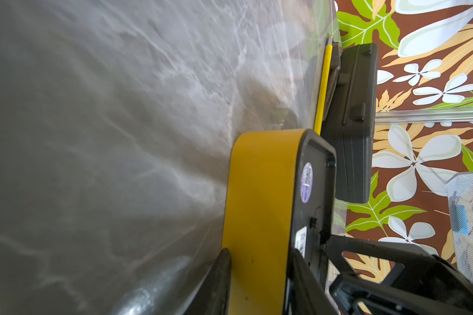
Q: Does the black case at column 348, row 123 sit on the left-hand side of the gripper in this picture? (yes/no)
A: no
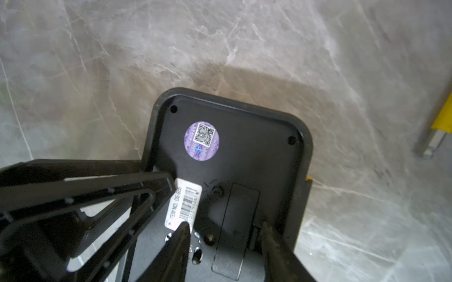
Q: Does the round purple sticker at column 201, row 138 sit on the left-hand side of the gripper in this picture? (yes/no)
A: yes
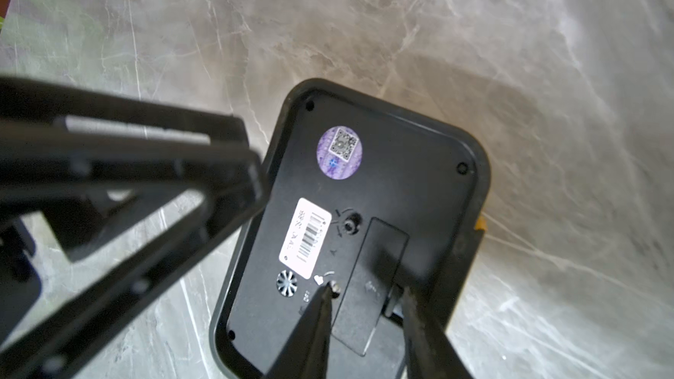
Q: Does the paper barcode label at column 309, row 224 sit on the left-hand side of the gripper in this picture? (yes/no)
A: yes
